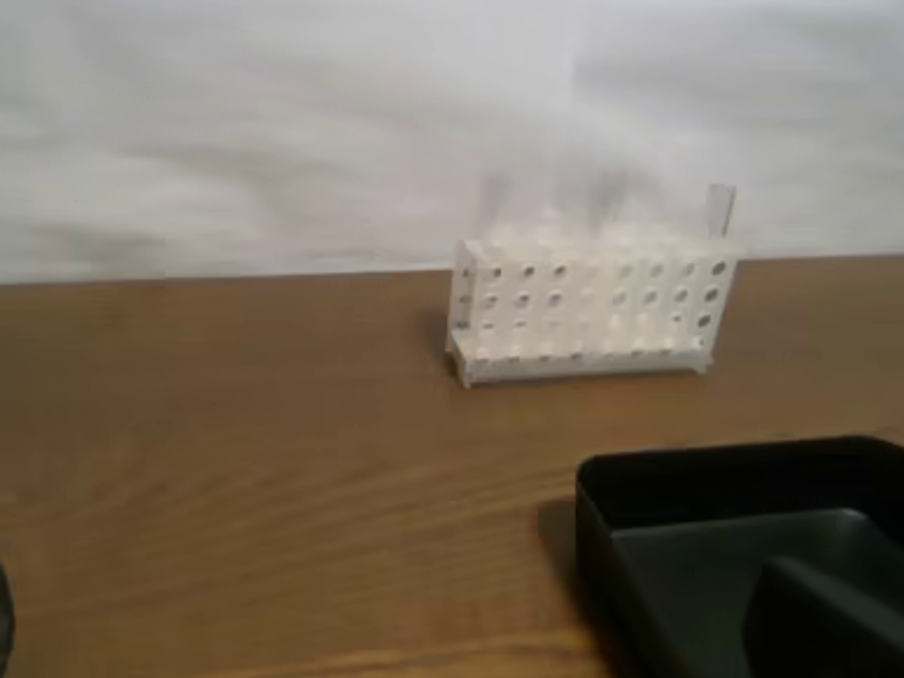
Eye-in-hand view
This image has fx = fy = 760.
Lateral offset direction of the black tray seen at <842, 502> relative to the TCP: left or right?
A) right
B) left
A
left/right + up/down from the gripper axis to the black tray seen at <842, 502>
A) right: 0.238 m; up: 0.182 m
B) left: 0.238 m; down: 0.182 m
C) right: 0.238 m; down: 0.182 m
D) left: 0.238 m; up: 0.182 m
C
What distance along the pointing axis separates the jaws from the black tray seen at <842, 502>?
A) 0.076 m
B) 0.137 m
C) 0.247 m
C
